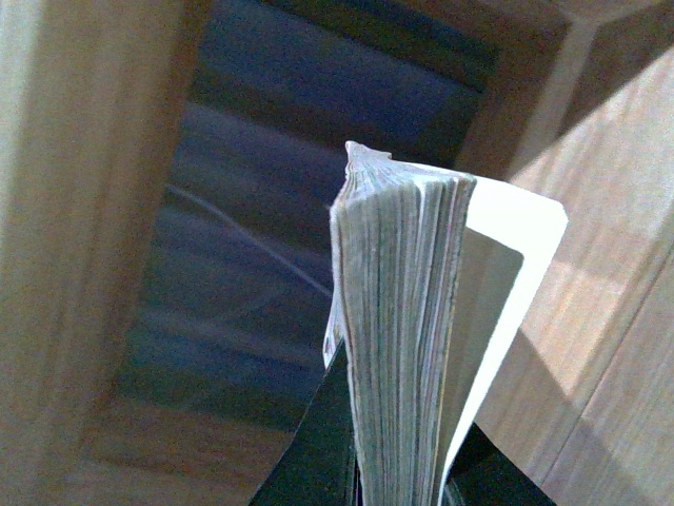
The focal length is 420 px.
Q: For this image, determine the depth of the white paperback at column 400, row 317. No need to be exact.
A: 6 cm.
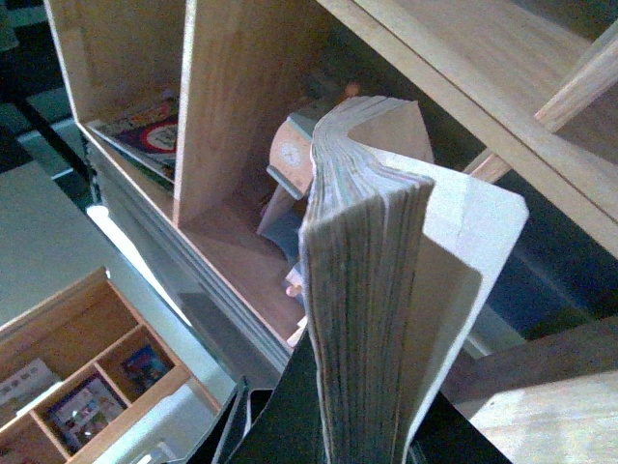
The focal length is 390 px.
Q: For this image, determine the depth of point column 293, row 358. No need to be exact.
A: 8 cm.
